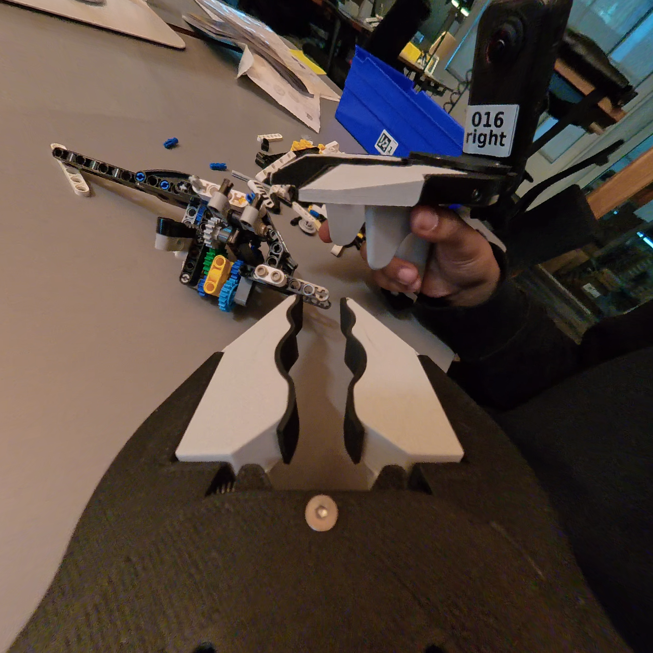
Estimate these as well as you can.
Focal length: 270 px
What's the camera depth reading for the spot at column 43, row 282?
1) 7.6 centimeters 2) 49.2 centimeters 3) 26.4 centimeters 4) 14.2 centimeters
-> 4
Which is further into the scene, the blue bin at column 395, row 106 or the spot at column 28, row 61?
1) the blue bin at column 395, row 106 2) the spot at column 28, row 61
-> 1
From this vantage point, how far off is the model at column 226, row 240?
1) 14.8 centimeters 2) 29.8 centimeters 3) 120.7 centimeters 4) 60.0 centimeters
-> 1
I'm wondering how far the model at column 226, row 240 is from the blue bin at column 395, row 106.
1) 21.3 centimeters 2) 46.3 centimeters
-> 2
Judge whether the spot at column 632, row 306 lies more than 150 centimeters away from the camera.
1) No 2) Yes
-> 2
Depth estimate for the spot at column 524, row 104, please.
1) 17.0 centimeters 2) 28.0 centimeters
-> 1
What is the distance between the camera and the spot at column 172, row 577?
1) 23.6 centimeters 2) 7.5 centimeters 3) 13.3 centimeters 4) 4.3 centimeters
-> 4
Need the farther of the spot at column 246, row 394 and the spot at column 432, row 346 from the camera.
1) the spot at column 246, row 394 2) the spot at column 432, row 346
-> 2
